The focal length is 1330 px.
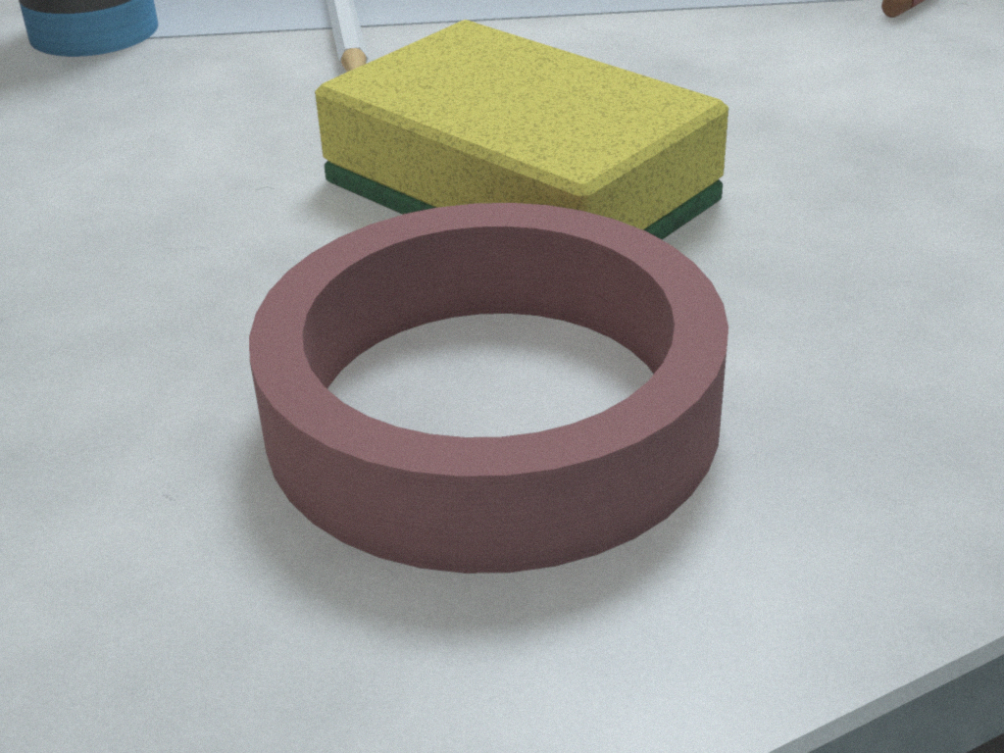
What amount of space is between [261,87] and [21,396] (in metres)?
0.164

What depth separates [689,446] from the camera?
0.255 meters

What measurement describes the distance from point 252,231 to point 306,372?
0.339ft

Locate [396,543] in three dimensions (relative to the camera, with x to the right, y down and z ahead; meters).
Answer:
(-0.020, 0.031, 0.249)

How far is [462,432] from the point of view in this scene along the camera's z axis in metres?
0.283

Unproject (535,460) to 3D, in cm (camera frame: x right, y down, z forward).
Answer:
(0.6, 1.5, 23.8)

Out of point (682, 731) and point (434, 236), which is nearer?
point (682, 731)

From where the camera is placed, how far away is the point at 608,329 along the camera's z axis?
308 mm

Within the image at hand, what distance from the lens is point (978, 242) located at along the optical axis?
13.29 inches

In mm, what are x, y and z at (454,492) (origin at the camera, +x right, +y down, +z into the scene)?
(-8, 21, 237)

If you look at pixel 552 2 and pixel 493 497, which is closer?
pixel 493 497

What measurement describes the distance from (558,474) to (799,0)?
293mm

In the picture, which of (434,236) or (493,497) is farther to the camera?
(434,236)

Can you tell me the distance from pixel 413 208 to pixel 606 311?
73mm

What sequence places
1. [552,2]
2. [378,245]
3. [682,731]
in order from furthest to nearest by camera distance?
[552,2] → [378,245] → [682,731]

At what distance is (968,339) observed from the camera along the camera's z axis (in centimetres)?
30.4

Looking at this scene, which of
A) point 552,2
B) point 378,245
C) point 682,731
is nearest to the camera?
point 682,731

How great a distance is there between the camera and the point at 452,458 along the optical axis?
0.239m

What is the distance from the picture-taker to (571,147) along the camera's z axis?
1.061ft

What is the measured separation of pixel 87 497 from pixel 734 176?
0.195 m

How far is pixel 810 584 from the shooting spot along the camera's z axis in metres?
0.244

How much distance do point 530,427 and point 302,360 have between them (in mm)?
51

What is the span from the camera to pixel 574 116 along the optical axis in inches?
13.27
